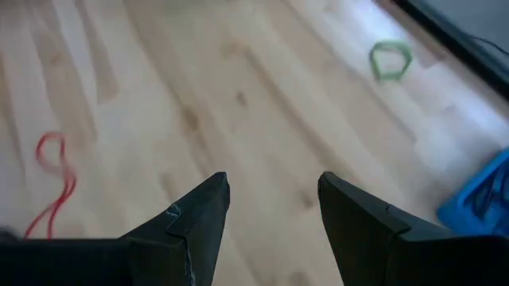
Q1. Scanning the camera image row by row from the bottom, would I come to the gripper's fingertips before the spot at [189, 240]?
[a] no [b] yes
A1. a

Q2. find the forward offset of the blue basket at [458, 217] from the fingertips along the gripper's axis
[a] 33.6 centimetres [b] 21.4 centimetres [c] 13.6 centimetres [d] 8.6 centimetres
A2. d

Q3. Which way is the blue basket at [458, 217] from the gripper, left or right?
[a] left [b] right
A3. b

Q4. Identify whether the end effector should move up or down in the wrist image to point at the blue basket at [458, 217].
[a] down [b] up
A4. a

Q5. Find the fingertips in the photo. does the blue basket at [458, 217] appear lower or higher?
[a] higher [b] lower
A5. b

